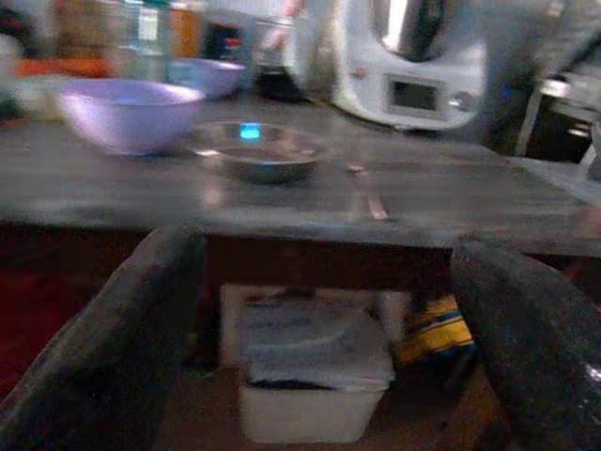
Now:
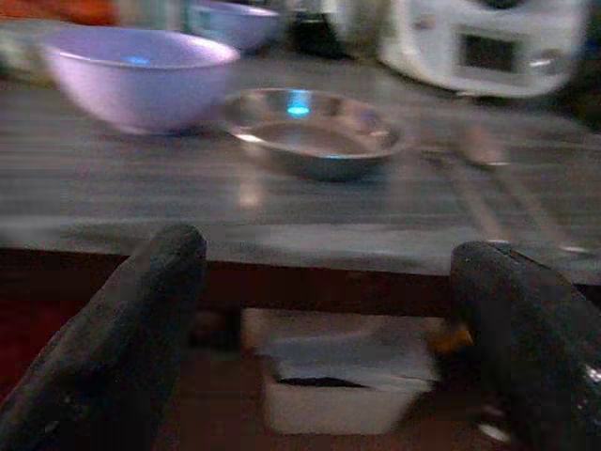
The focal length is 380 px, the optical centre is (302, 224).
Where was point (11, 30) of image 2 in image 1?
[31, 83]
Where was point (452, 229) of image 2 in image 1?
[349, 211]
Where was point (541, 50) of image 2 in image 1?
[455, 93]
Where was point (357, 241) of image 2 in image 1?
[278, 217]
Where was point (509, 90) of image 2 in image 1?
[432, 123]
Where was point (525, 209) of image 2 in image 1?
[410, 201]
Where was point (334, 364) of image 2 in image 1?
[302, 368]
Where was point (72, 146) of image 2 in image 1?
[78, 161]
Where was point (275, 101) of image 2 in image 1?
[232, 131]
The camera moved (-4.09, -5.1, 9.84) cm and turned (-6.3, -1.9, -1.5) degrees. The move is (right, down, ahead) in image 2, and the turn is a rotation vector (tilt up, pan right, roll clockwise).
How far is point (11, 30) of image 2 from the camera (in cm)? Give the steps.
Same point in image 1: (31, 83)
Lens distortion: small
With the camera's turn undone = (31, 83) rotated by (6.3, 1.9, 1.5) degrees = (41, 30)
Disparity in x = 41 - 11 = 30 px
Pixels from centre = 41 - 302 = -261 px
Depth = (focal length * move right - pixels from centre * move ahead) / disparity = (380 * (-4.09) - (-261) * 9.84) / 30 = (-1554.2 - (-2568.24)) / 30 = 1014.04 / 30 = 33.8 cm
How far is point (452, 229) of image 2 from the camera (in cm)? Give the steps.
Same point in image 1: (349, 211)
Lens distortion: small
With the camera's turn undone = (349, 211) rotated by (6.3, 1.9, 1.5) degrees = (363, 170)
Disparity in x = 363 - 452 = -89 px
Pixels from centre = 363 - 302 = 61 px
Depth = (focal length * move right - pixels from centre * move ahead) / disparity = (380 * (-4.09) - 61 * 9.84) / (-89) = (-1554.2 - 600.24) / (-89) = -2154.44 / (-89) = 24.2 cm
